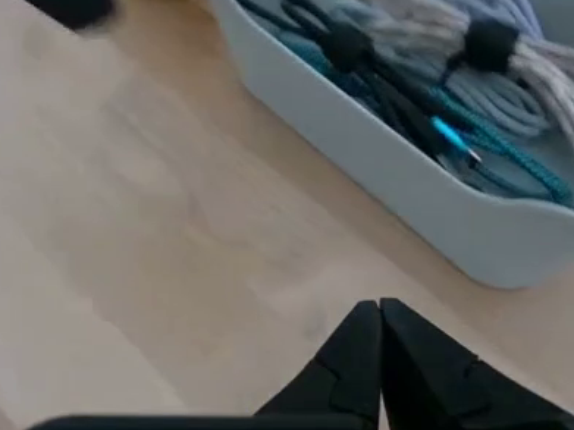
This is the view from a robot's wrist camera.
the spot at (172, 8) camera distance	0.273 m.
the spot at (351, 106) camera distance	0.165 m.
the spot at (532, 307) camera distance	0.183 m.
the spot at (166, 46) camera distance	0.261 m.
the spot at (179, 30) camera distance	0.265 m.
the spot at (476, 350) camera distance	0.177 m.
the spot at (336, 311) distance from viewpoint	0.189 m.
